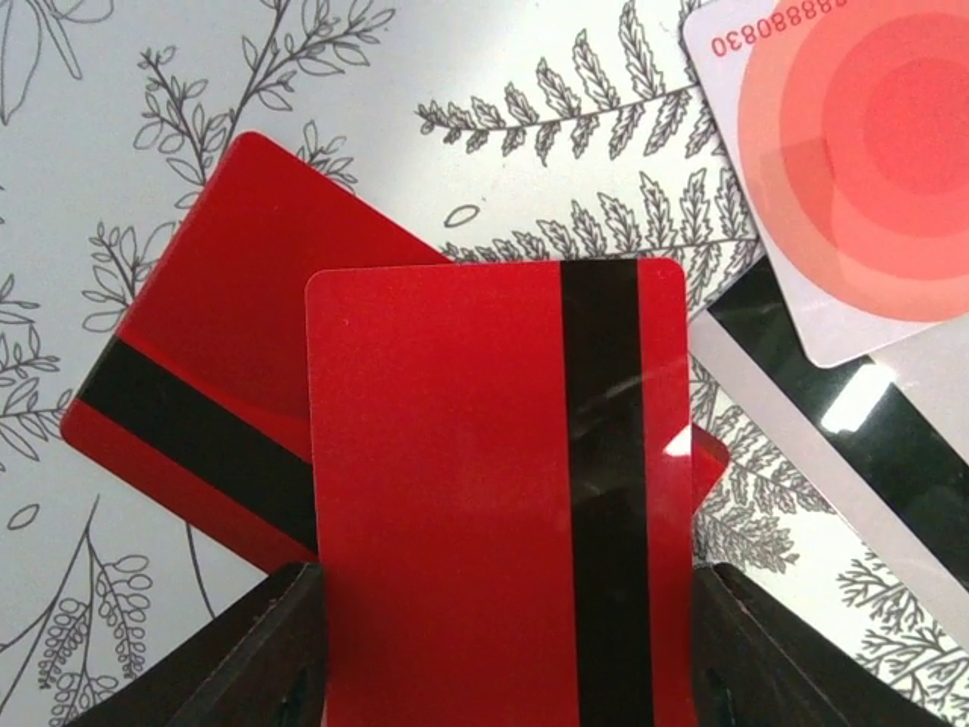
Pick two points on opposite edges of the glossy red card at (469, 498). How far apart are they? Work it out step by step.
Actual span ≈ 5.3 cm
Opposite edges: (316, 504), (690, 491)
Span in the image = √((690 − 316)² + (504 − 491)²) = 374 px
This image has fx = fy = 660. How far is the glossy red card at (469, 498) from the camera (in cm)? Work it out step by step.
Depth = focal length × actual span / span in the image = 660 × 5.3 / 374 = 9.4 cm
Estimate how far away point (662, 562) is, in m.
0.093
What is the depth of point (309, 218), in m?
0.094
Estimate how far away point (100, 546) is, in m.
0.098
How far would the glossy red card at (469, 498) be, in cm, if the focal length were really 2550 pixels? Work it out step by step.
Depth = focal length × actual span / span in the image = 2550 × 5.3 / 374 = 36.1 cm
